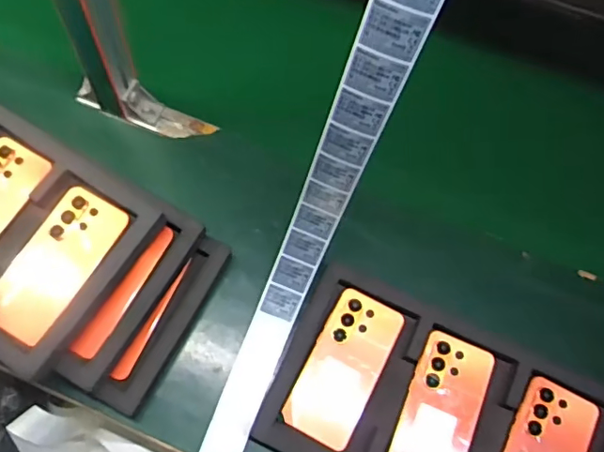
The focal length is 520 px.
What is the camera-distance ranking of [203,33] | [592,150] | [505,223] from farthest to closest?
[505,223], [592,150], [203,33]

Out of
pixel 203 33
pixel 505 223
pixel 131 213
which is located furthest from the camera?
pixel 505 223

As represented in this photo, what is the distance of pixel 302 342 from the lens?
590 millimetres

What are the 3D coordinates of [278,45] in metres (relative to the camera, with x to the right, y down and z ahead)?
(-0.045, -0.310, 0.925)

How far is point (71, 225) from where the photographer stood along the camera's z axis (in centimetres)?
55.3

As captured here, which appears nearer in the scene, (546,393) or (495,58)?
(546,393)

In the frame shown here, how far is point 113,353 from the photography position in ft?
1.787

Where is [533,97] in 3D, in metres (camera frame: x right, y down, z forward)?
(0.509, -0.282, 1.245)

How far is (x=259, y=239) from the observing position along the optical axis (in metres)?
0.654

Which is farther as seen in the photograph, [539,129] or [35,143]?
[539,129]

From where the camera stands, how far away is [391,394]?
583 millimetres

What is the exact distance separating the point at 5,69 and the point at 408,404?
68.7 centimetres

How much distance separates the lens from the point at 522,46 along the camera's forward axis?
120.9 centimetres

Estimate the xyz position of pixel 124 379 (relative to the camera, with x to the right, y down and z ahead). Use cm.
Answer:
(-19.9, 17.1, 55.5)

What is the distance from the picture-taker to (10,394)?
0.688 meters

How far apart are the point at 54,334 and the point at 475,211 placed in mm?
1234

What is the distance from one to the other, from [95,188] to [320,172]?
0.260 meters

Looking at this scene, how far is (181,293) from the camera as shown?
0.596 metres

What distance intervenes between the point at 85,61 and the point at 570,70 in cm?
96.9

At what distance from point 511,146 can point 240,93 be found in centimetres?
71.9

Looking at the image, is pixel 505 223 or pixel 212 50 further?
pixel 505 223

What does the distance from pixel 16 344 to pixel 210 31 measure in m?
0.655

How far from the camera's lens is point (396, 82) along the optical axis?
15.52 inches
